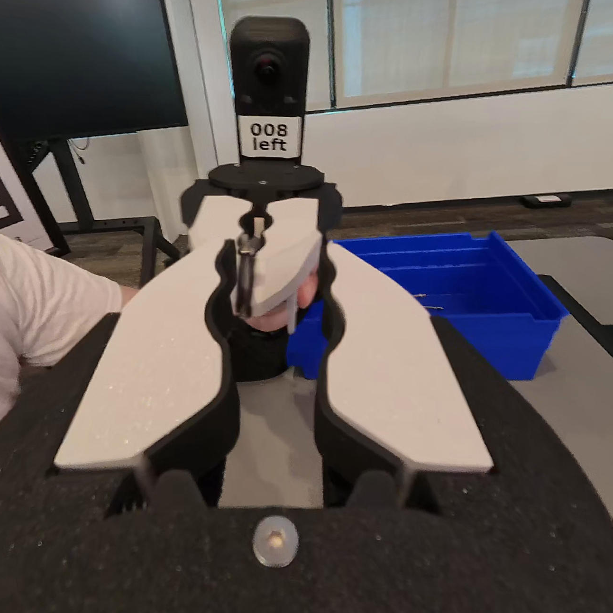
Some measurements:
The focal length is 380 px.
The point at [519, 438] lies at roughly 71 millimeters from the camera.
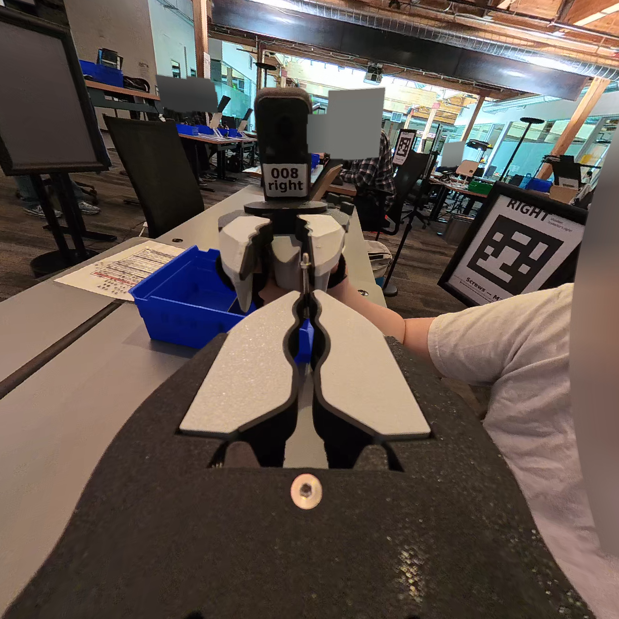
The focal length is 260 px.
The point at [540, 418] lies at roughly 298 millimeters from the camera.
